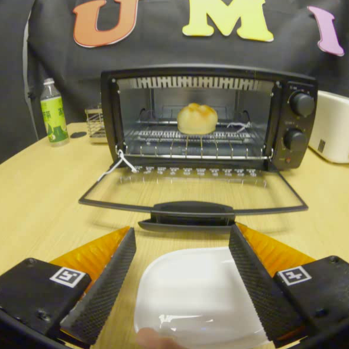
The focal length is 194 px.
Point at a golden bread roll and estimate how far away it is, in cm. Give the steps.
Location: (197, 118)
Endpoints: (176, 119), (217, 119)
Apparent size = 217 − 176 = 41 px
Actual size ≈ 6.2 cm
Depth = focal length × actual size / apparent size = 194 × 6.2 / 41 = 29.3 cm
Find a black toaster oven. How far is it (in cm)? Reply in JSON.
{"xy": [299, 86], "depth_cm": 22.7}
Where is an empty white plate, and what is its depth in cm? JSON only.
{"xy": [195, 293], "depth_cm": 12.6}
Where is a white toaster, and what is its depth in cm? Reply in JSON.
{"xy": [340, 127], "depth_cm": 29.7}
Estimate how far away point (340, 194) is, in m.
0.246
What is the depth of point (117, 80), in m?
0.250
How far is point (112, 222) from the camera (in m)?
0.217
